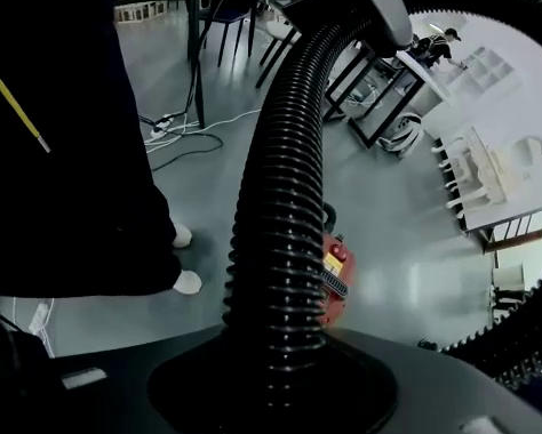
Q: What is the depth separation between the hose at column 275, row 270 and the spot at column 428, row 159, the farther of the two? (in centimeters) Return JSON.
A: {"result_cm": 176.7}
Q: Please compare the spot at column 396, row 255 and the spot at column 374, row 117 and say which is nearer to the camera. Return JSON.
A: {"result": "spot at column 396, row 255"}
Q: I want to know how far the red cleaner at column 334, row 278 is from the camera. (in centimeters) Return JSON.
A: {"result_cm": 39.7}
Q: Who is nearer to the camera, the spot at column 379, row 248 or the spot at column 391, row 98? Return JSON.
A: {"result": "spot at column 379, row 248"}
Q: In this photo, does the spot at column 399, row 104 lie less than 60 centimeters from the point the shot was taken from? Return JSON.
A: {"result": false}
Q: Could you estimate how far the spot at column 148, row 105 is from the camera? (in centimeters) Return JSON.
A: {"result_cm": 94.4}
